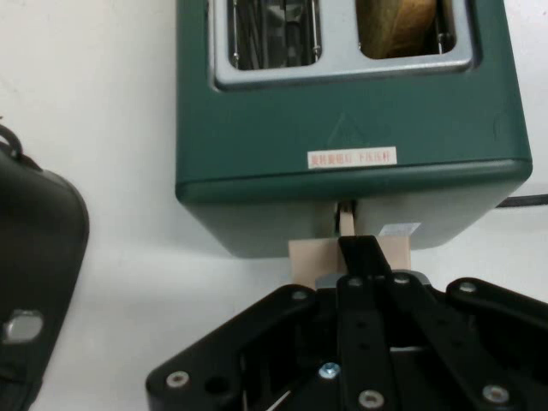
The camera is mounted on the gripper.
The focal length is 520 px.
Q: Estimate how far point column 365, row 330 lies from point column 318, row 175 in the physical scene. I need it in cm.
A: Approx. 7.0 cm.
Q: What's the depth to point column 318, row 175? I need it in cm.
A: Approx. 17.5 cm.
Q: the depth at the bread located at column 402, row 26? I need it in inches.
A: Approx. 8.0 in.
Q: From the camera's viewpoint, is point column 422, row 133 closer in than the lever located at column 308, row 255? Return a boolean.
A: True
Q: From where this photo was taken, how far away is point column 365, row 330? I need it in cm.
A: Approx. 11.8 cm.
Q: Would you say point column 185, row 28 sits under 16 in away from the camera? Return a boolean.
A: True
